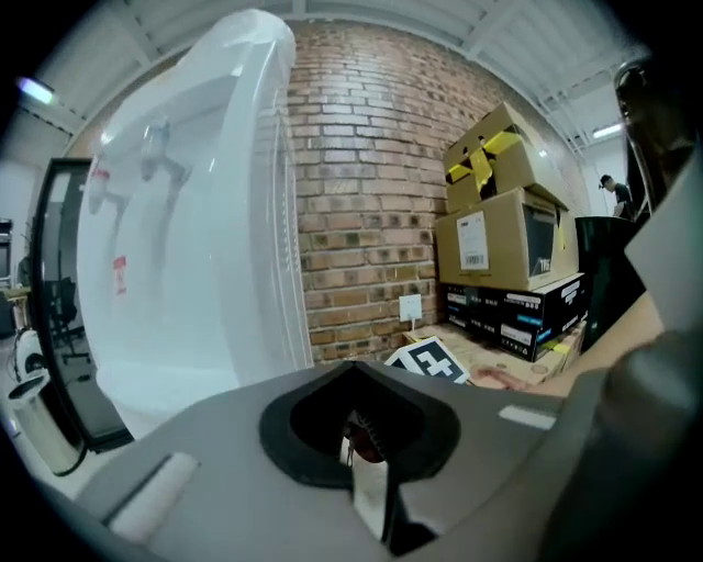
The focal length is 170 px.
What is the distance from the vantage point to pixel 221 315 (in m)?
0.098

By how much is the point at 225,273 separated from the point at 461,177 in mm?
599

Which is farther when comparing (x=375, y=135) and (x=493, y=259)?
(x=375, y=135)

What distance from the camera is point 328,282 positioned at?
0.526 metres

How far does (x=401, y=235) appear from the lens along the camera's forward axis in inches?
21.70

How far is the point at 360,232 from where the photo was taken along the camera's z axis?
0.529 m

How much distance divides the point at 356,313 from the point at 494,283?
0.411 meters

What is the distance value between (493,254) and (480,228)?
0.077 metres

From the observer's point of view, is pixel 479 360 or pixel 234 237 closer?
pixel 234 237

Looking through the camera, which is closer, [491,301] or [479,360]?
[479,360]

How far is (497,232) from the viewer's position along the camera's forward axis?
1.020 ft

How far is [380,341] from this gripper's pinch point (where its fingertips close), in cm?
49.5

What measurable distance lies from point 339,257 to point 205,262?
1.391 feet

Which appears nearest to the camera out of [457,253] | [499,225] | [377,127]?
[499,225]

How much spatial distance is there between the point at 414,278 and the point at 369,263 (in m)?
0.174

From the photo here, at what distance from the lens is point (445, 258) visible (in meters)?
0.517

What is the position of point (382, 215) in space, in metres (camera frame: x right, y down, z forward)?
(0.111, -0.219, 0.536)

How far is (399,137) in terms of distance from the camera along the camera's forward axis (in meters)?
0.524

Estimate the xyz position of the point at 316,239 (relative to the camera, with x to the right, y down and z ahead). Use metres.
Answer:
(-0.105, -0.128, 0.511)

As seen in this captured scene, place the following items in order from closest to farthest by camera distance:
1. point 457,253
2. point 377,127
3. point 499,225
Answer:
point 499,225 < point 457,253 < point 377,127

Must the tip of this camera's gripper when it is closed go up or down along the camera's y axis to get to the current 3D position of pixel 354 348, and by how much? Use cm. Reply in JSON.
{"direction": "down", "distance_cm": 18.5}

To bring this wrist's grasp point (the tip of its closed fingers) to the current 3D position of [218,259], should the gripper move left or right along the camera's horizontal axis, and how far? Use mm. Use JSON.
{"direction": "left", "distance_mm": 98}

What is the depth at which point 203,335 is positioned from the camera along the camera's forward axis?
4.59 inches

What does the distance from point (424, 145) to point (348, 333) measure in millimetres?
804

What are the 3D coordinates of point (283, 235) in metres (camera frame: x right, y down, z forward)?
(-0.093, -0.063, 0.222)

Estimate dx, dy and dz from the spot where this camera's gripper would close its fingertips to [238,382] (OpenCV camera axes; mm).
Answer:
(-93, 25, -9)

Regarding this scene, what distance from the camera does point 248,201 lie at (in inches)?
3.91
